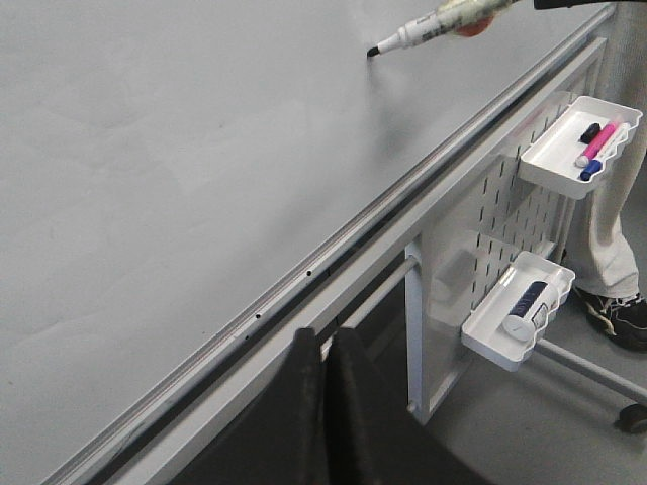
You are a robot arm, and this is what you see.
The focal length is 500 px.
What is the distance between the camera and the perforated panel, in cm?
Approx. 59.7 cm
